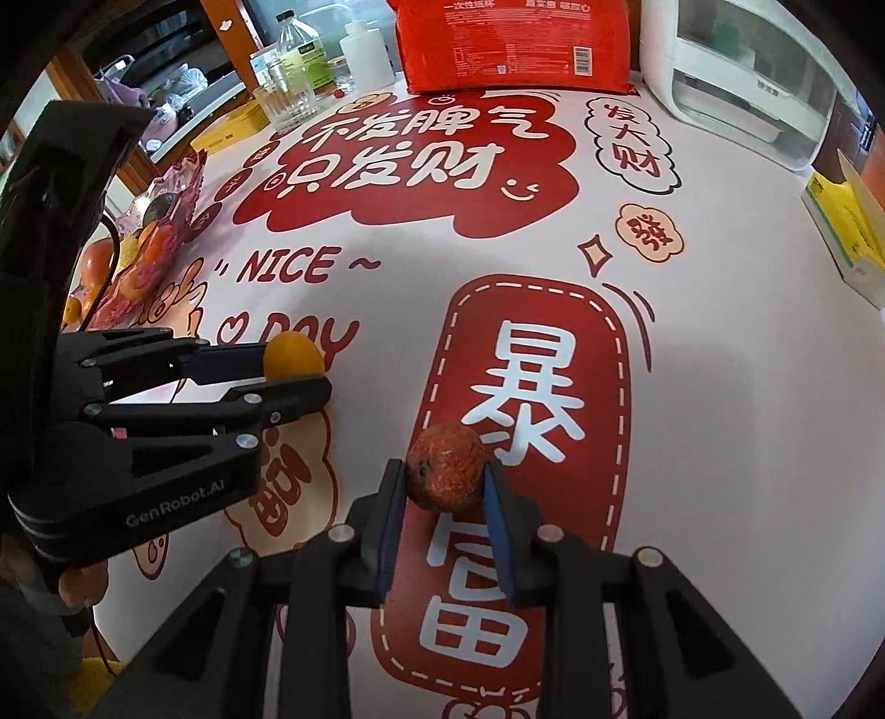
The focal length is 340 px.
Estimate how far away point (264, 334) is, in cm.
19.1
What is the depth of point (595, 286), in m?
0.16
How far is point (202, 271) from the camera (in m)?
0.24
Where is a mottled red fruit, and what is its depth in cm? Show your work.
Position in the image: (447, 458)
Edge pixels: (446, 424), (446, 511)
Size in pixels = 511 - 424 = 87 px
Actual size ≈ 3.0 cm
Distance from the camera = focal length × actual size / size in pixels = 340 × 3.0 / 87 = 11.7 cm
